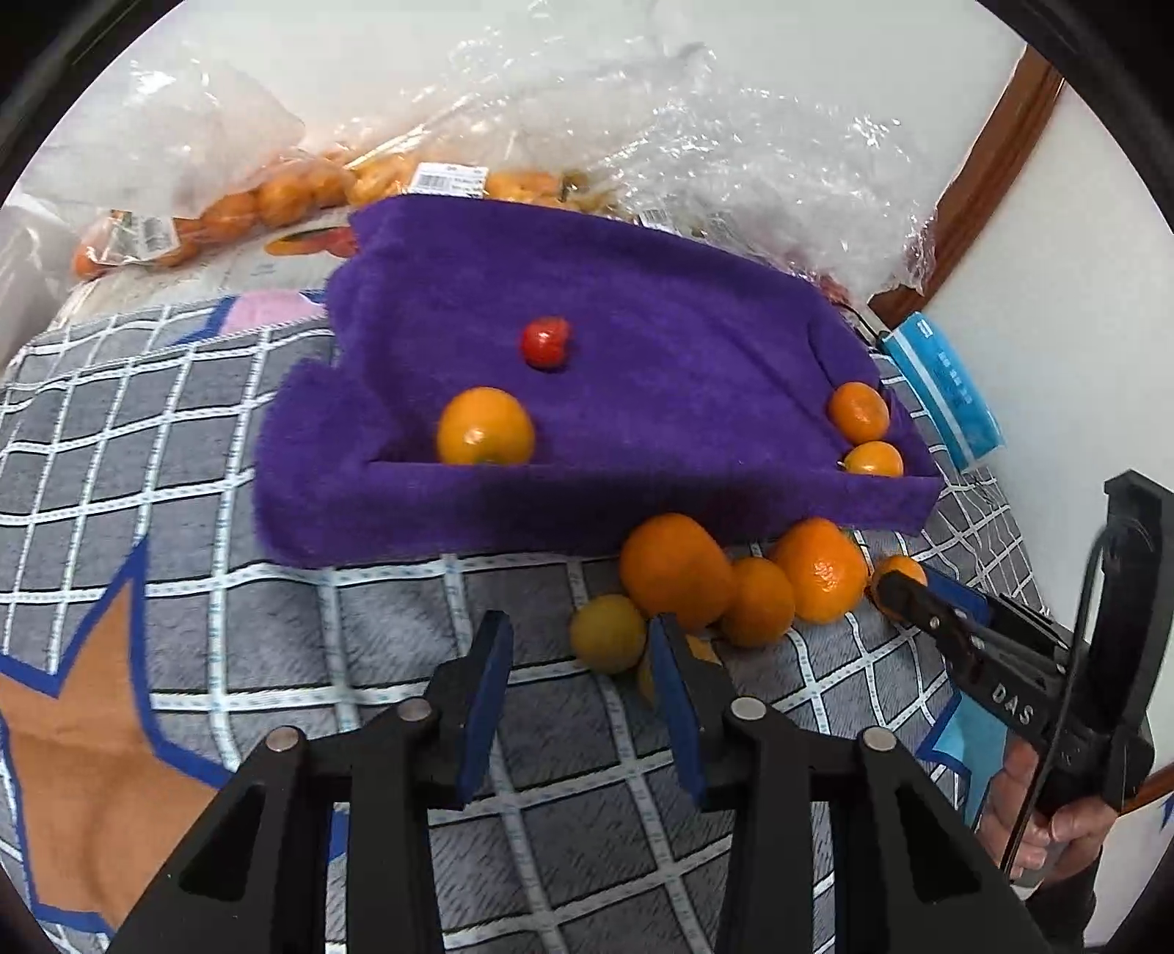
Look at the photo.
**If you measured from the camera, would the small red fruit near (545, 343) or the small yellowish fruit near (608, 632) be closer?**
small yellowish fruit

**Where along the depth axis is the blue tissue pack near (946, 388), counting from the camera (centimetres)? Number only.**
30.8

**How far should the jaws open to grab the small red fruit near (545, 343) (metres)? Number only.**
0.022

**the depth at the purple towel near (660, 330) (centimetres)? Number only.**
24.9

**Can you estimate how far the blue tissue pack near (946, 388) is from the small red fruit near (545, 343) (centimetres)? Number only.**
38.3

